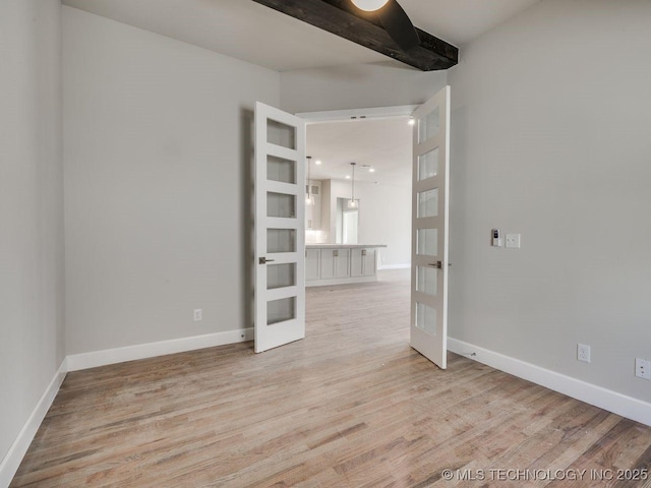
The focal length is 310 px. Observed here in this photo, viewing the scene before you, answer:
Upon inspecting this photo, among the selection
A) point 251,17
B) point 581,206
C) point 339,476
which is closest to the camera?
point 339,476

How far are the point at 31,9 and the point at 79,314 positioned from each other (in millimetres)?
2164

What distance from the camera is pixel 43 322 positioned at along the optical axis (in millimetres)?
1979

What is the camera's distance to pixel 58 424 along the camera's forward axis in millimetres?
1880

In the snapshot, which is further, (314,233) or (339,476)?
(314,233)

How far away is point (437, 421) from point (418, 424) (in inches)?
5.4

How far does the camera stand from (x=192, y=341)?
122 inches

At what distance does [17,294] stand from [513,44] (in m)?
3.88

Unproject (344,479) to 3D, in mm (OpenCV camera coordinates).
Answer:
(90, 1124, 1469)

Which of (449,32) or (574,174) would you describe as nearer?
(574,174)

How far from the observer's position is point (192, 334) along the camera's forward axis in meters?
3.12

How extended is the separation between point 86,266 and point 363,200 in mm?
8945

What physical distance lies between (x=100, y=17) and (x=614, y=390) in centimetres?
490

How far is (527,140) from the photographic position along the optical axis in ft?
8.33

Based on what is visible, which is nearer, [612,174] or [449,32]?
[612,174]

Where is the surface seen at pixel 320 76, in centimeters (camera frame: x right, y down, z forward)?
(-5, -187, 344)

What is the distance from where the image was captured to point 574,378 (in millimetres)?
2270

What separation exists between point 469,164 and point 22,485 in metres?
3.72

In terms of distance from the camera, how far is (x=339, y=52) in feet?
10.2

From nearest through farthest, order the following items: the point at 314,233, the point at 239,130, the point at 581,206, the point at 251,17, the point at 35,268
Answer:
the point at 35,268, the point at 581,206, the point at 251,17, the point at 239,130, the point at 314,233

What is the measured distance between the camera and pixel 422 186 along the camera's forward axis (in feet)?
9.97

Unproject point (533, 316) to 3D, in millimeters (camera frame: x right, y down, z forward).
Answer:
(1696, 593, 2510)

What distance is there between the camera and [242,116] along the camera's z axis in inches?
132
